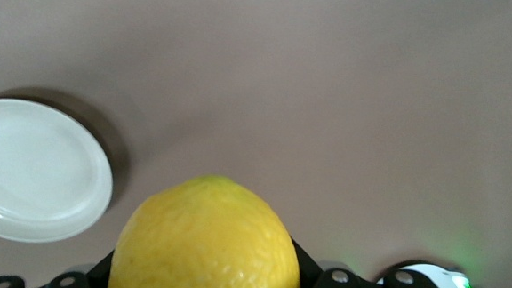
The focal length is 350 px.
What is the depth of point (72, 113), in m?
0.382
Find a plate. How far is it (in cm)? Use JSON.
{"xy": [29, 172], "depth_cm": 39.2}
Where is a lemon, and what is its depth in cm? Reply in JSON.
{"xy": [205, 252], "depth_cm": 11.3}
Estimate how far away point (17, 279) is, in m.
0.110
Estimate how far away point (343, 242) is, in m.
0.503
